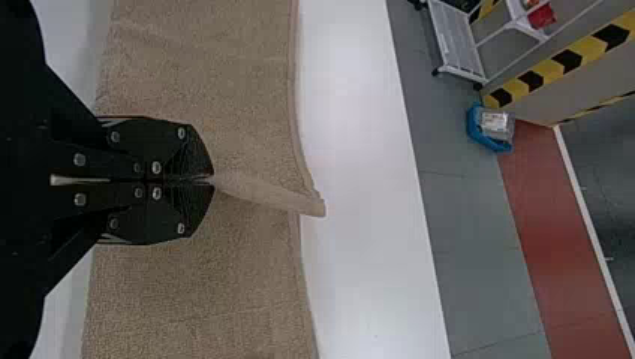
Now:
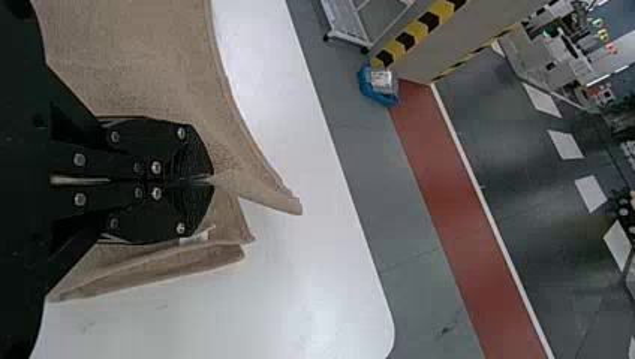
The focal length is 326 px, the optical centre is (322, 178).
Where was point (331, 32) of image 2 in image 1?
[443, 66]
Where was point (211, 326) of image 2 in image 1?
out of view
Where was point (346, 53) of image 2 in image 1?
[456, 88]
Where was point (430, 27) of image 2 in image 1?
[567, 68]
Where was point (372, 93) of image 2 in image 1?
[480, 137]
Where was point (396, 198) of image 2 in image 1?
[492, 263]
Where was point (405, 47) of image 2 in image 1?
[529, 87]
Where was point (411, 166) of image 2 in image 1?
[516, 226]
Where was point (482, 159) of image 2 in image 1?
[612, 220]
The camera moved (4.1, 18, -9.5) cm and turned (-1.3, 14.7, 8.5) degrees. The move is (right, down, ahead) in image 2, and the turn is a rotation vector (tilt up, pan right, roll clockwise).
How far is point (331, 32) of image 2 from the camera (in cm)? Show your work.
In image 1: (443, 66)
Lens distortion: small
Without the rotation = (443, 66) rotated by (1.3, -14.7, -8.5) degrees = (338, 54)
Parallax in y = 54 − 32 = 22 px
Pixels from centre = 54 − 178 = -124 px
Depth = (focal length × move down − pixels from centre × move ahead) / parallax = (326 × 18 − (-124) × (-9.5)) / 22 = (5868 − 1178) / 22 = 4690 / 22 = 213.2 cm
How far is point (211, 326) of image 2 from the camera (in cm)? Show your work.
In image 1: out of view, so can't triangulate
Depth ≈ 29.6 cm
